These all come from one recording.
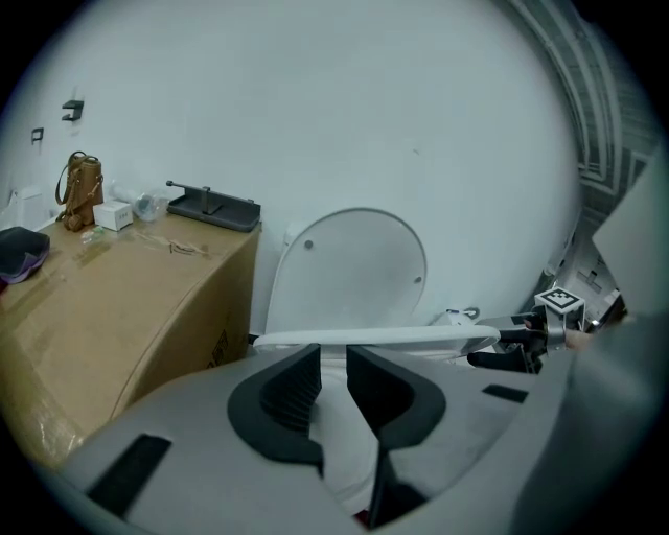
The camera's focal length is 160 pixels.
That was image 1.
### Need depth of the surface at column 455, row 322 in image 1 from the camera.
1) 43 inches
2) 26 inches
2

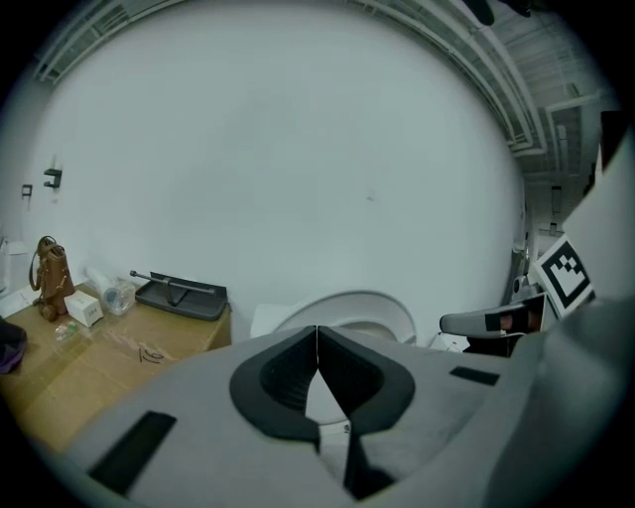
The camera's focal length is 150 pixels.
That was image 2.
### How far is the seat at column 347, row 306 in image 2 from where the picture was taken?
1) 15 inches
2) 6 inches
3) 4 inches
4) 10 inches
4

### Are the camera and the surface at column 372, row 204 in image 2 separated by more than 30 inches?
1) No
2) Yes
1

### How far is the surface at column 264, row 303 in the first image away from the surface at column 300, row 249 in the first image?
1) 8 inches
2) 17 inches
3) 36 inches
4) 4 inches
2

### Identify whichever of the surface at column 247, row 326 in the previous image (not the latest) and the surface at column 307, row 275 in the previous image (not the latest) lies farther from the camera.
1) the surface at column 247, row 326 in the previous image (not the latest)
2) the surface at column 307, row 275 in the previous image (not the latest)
1

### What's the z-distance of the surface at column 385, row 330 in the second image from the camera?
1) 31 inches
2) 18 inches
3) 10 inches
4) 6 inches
3

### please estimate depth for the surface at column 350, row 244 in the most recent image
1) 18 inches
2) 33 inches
1

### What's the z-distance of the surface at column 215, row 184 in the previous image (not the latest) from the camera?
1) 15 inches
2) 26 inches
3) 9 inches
1

